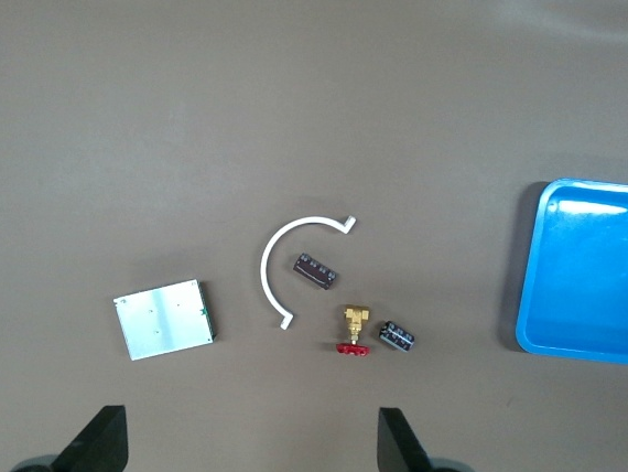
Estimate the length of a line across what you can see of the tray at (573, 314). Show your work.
Actual span ≈ 26.2 cm
Opposite edges: (570, 356), (589, 181)
Span in pixels = √((589 - 570)² + (356 - 181)²) = 176 px
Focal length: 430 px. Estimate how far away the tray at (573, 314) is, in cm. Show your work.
Depth = focal length · actual span / span in pixels = 430 · 26.2 / 176 = 64.0 cm
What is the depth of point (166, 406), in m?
0.695
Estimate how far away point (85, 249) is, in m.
0.667
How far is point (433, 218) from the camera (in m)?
0.654
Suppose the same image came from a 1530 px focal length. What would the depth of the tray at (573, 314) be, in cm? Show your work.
Depth = focal length · actual span / span in pixels = 1530 · 26.2 / 176 = 227.8 cm
